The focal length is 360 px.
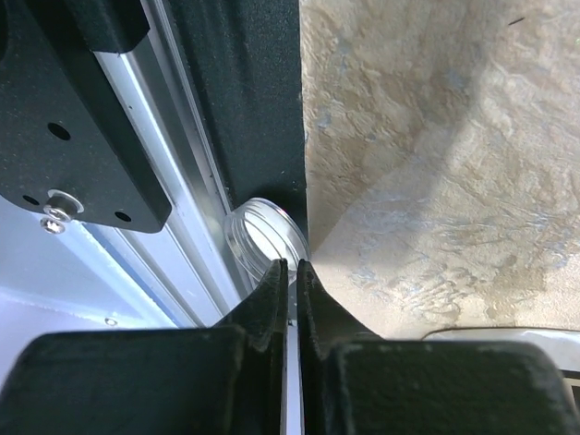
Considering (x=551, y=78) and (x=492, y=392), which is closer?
(x=492, y=392)

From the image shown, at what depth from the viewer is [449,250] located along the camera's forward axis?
0.12m

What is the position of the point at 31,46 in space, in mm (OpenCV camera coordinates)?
(-57, -38, 80)

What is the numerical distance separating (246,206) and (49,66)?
0.255 ft

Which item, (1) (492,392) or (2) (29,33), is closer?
(1) (492,392)

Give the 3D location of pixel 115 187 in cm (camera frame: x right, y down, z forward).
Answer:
(-5.7, -1.0, 12.0)

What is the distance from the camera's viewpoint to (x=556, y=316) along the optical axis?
0.454 feet

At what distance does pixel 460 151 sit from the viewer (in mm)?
87

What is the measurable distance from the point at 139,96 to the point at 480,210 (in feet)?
0.32

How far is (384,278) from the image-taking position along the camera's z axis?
14.9cm

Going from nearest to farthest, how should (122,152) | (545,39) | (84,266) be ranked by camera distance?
(545,39)
(122,152)
(84,266)

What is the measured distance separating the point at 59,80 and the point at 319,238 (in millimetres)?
92

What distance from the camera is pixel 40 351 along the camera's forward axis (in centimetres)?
3.3

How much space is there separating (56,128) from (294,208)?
0.08 meters

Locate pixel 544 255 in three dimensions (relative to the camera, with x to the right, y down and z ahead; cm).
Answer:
(7.9, 1.2, 11.1)

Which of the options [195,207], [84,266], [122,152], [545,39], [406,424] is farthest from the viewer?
[84,266]

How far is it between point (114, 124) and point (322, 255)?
8.7 centimetres

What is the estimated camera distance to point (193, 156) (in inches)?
4.85

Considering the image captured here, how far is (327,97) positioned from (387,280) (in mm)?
90

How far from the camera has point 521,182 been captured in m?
0.09

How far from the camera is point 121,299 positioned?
0.25 metres

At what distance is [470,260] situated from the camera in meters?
0.12

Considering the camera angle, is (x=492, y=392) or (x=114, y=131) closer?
(x=492, y=392)
